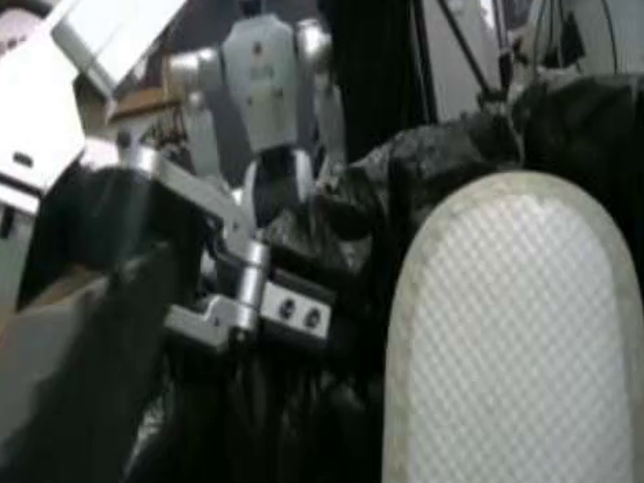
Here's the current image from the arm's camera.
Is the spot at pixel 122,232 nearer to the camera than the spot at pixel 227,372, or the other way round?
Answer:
The spot at pixel 122,232, I think.
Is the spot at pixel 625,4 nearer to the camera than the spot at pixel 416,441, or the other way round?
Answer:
The spot at pixel 416,441, I think.
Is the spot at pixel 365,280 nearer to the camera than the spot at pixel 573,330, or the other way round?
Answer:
The spot at pixel 573,330, I think.
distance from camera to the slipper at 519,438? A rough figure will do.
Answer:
Approximately 230 millimeters.
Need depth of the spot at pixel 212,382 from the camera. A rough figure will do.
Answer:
Maybe 255 millimeters.
